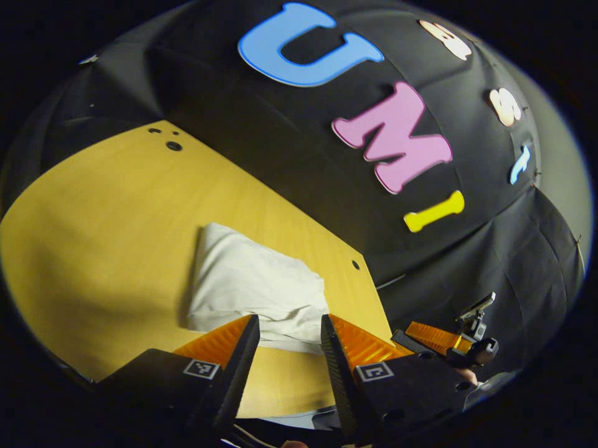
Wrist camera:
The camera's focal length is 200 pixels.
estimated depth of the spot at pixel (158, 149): 39.4 centimeters.
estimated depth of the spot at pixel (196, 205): 39.3 centimeters.
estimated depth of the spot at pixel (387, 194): 61.2 centimeters.
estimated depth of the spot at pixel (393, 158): 49.9 centimeters.
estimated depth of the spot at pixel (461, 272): 85.7 centimeters.
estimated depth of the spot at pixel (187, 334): 20.0 centimeters.
